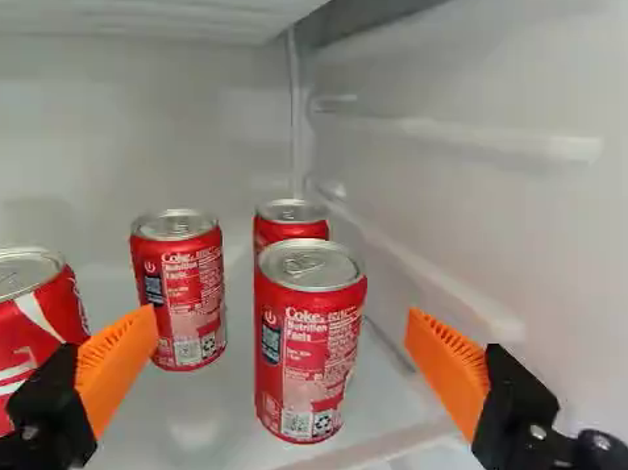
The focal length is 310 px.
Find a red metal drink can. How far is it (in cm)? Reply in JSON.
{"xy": [308, 279], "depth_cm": 14.5}
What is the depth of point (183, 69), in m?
0.302
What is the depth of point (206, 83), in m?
0.312
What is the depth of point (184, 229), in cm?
19.7
